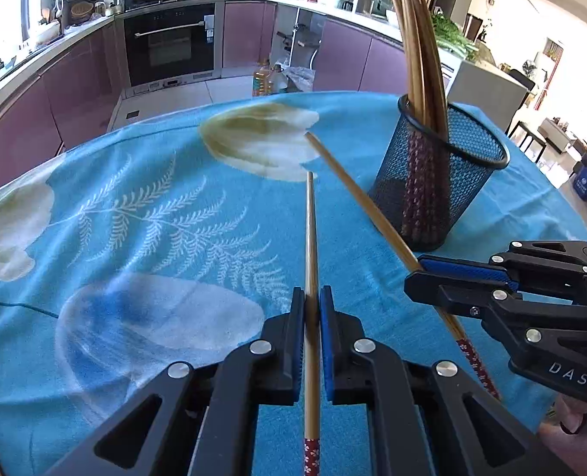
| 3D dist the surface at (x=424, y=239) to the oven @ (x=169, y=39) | 2.301 m |
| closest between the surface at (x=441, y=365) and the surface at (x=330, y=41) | the surface at (x=441, y=365) |
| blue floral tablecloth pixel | (x=133, y=223) |
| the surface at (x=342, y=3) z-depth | 0.942 m |
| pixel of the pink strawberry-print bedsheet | not in the image |
